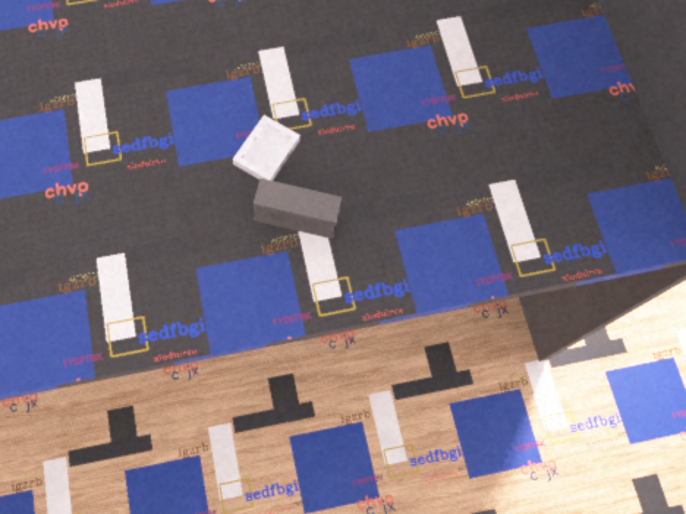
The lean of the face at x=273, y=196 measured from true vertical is 90 degrees.
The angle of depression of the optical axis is 72 degrees.
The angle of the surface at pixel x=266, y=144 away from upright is 89 degrees.
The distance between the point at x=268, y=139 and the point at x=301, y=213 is 156mm.
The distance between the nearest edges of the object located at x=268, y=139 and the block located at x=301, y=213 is 20mm.
